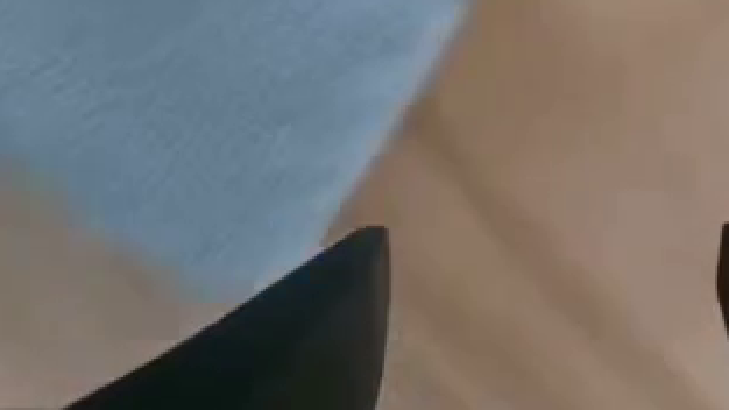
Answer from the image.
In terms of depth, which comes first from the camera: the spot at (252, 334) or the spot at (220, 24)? the spot at (252, 334)
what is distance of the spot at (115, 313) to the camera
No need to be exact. 6 inches
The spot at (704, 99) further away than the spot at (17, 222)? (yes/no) no
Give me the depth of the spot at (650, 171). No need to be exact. 6 inches
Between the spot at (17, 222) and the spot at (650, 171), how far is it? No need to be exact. 5 inches
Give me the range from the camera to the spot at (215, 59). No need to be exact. 6 inches
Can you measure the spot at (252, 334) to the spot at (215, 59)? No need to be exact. 4 inches
